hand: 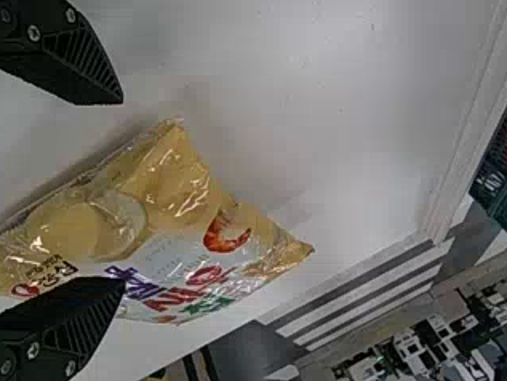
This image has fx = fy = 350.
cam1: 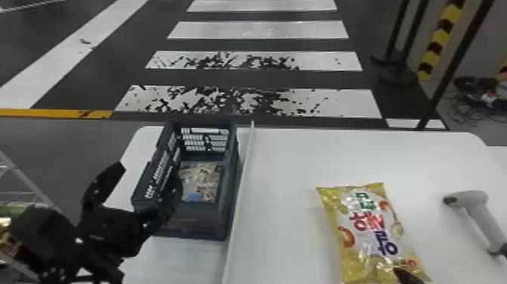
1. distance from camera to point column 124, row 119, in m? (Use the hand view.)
Around 0.226 m
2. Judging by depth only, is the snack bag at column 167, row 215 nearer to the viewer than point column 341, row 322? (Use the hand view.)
Yep
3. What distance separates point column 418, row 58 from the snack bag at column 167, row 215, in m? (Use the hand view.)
Around 0.244 m
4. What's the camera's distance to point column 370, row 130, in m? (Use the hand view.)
Around 0.346 m
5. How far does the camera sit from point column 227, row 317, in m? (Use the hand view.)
Around 0.580 m
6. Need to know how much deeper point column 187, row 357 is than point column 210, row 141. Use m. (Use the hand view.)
Around 1.925 m
